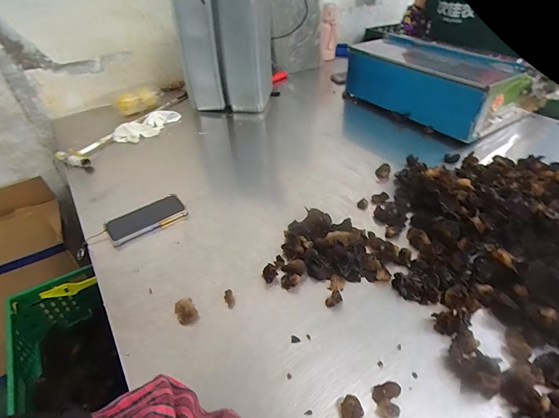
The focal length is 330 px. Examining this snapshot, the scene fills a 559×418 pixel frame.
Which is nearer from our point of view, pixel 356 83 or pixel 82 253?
pixel 82 253

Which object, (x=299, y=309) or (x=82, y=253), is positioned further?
(x=82, y=253)

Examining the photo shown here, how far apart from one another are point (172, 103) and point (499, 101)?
3.431ft

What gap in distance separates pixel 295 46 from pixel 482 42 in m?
0.681

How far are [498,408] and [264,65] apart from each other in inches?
40.75

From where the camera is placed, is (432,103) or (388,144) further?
(388,144)

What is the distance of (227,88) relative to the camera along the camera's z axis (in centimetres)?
111.8

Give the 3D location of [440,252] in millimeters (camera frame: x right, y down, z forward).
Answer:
(295, 80, 604)

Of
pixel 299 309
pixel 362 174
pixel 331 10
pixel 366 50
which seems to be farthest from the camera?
pixel 331 10

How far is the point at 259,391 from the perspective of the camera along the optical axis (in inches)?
17.74

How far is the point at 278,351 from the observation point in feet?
1.623

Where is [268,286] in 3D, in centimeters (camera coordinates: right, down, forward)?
(-2.0, 13.8, 58.6)

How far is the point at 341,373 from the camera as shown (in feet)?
1.533

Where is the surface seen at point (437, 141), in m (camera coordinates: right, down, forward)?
(0.470, -0.202, 0.980)

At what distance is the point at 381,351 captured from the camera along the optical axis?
48.6 cm

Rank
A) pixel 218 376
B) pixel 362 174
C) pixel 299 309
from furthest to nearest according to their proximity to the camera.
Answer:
1. pixel 362 174
2. pixel 299 309
3. pixel 218 376

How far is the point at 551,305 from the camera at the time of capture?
0.477 meters

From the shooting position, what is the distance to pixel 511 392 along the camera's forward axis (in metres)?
0.434

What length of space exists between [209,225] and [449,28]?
3.847ft

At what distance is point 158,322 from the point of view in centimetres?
54.3

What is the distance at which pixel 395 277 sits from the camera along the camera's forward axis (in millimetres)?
574

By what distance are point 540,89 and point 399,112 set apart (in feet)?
1.392

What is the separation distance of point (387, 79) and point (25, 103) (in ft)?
4.088
